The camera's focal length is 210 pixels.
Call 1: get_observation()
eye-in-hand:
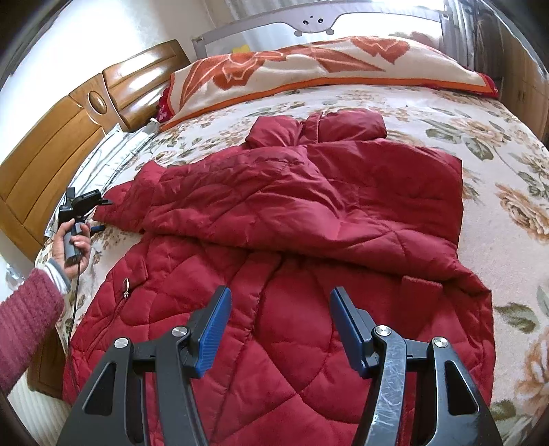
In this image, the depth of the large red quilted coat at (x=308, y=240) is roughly 17.1 centimeters.
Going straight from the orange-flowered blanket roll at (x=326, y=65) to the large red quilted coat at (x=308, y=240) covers 74.5 centimeters.
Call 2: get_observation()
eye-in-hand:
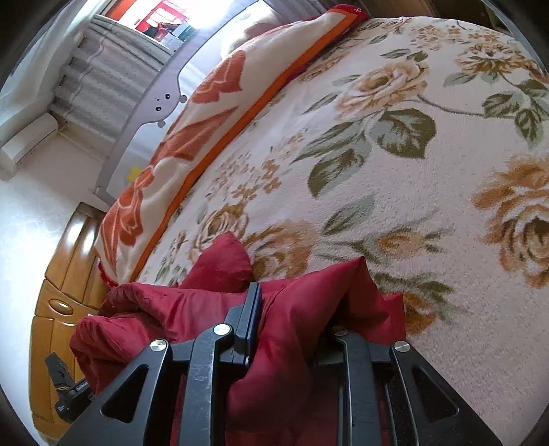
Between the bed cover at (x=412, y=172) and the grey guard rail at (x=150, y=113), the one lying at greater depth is the grey guard rail.
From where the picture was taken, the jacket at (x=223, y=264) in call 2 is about 22.0 centimeters away.
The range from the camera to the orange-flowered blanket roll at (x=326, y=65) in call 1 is 56.6 centimeters.
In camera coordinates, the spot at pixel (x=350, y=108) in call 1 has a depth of 43.1 centimeters.
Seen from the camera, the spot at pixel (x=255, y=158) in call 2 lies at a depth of 36.7 centimeters.
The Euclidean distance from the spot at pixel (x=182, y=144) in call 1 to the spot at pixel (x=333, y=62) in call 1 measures 60.5 centimeters.
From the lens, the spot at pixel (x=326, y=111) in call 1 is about 44.4 centimeters away.
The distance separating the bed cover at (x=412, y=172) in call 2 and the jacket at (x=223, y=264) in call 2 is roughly 21.0 centimeters.
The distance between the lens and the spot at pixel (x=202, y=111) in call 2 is 55.3 centimeters.
